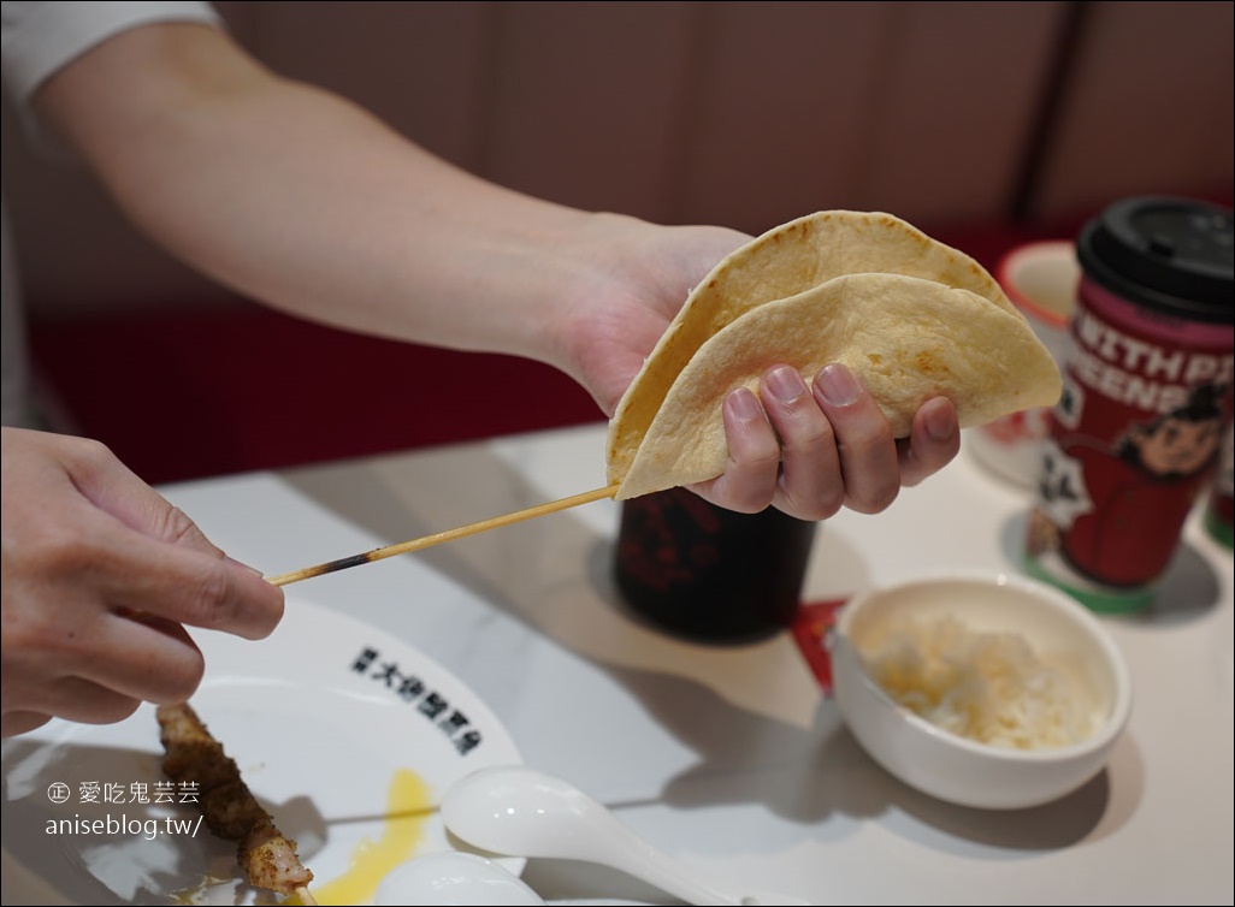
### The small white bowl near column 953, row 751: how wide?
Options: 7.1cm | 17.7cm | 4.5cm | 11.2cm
11.2cm

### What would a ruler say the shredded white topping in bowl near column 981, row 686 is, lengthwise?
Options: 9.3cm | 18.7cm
9.3cm

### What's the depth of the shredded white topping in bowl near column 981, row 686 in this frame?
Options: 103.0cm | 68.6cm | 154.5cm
68.6cm

